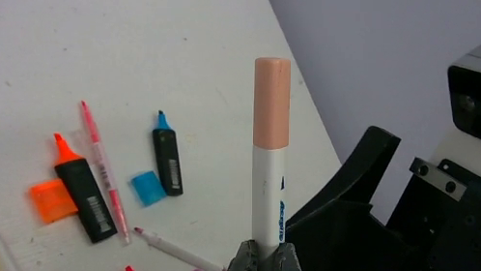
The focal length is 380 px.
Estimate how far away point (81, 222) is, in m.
0.324
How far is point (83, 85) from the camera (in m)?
0.371
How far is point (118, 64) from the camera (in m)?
0.413
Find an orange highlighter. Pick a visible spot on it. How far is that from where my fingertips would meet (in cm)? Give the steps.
Where the fingertips would meet: at (275, 249), depth ~ 14.8 cm
Orange highlighter: at (72, 169), depth ~ 32.0 cm
Forward = object depth - fingertip depth = 32.0 - 14.8 = 17.2 cm
Right of the fingertips ~ -18.3 cm
Down from the fingertips ~ -3.9 cm
Total distance = sqrt(forward**2 + right**2 + down**2) = sqrt(17.2**2 + (-18.3)**2 + (-3.9)**2) = 25.4 cm
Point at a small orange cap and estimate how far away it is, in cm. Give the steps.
Location: (53, 202)
Edges: (44, 182), (60, 218)
Size in the image = sqrt((60 - 44)**2 + (218 - 182)**2) = 39 px
Real size ~ 3.2 cm
Distance from the camera = focal length * real size / size in the image = 380 * 3.2 / 39 = 31.2 cm
